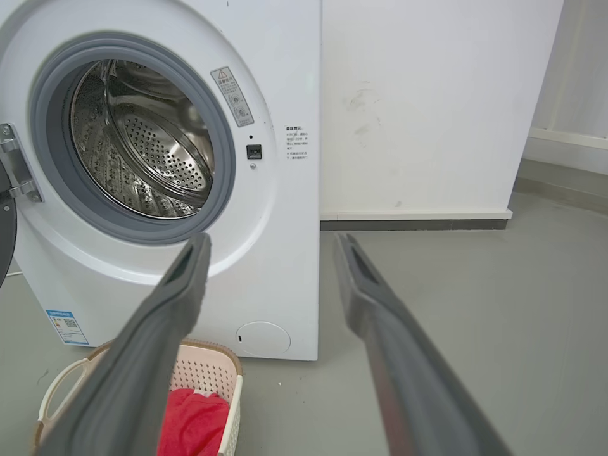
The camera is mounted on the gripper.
Question: Quick one: depth of pixel (481, 147)?
(A) 53.8 cm
(B) 103.2 cm
(C) 197.9 cm
Answer: (B) 103.2 cm

Question: So how far away from us is pixel (88, 185) in this picture?
(A) 34.3 cm
(B) 54.3 cm
Answer: (B) 54.3 cm

Question: Depth to pixel (527, 382), please.
(A) 172.9 cm
(B) 107.2 cm
(C) 66.5 cm
(D) 278.7 cm
Answer: (C) 66.5 cm

Question: What's the camera depth reading for pixel (443, 75)?
(A) 43.8 cm
(B) 92.9 cm
Answer: (B) 92.9 cm

Question: So which is further, pixel (590, 284) or pixel (26, 167)?
(A) pixel (26, 167)
(B) pixel (590, 284)
Answer: (B) pixel (590, 284)

Question: What distance separates pixel (467, 74) from pixel (88, 185)?
(A) 48.1 cm
(B) 101.5 cm
Answer: (B) 101.5 cm

Question: Compute the depth of pixel (467, 74) in camera coordinates.
(A) 42.8 cm
(B) 93.0 cm
Answer: (B) 93.0 cm

